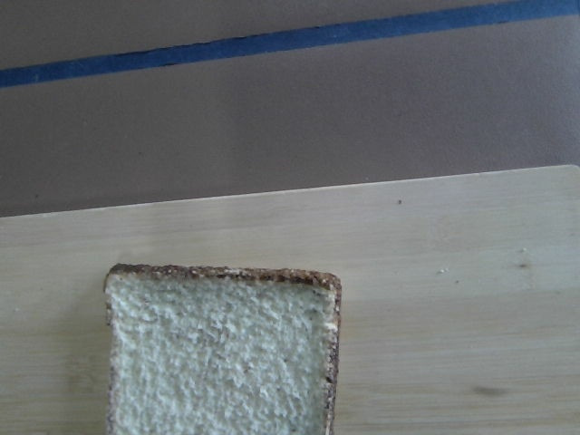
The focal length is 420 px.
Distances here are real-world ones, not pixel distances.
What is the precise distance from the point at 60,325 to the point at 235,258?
9.6 centimetres

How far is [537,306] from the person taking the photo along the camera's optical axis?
0.190 metres

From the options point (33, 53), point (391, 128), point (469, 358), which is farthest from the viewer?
point (33, 53)

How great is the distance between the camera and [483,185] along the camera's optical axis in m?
0.194

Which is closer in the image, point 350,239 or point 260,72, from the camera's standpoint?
point 350,239

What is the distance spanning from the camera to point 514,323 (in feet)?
0.625

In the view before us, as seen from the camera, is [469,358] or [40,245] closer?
[469,358]

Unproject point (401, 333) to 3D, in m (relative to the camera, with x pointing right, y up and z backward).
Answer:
(0.051, -0.054, -0.195)

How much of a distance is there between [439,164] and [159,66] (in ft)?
0.513

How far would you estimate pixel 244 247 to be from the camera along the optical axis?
204 millimetres

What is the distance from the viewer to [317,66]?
0.217m

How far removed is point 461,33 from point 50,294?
0.807 feet

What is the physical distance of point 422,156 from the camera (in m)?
0.210

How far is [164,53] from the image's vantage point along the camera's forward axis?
22.6 centimetres

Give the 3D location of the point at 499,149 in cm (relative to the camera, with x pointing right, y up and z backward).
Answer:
(10.3, 3.3, -20.6)

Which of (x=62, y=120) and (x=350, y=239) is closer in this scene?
(x=350, y=239)

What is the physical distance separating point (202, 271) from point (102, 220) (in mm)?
61

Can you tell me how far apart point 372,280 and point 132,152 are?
0.468 feet

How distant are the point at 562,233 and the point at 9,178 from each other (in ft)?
0.936

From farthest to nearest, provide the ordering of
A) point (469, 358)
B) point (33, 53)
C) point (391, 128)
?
point (33, 53) > point (391, 128) > point (469, 358)

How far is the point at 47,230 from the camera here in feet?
0.705

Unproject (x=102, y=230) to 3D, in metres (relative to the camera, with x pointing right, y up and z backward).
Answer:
(-0.095, -0.007, -0.212)

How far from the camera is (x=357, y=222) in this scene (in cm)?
19.9
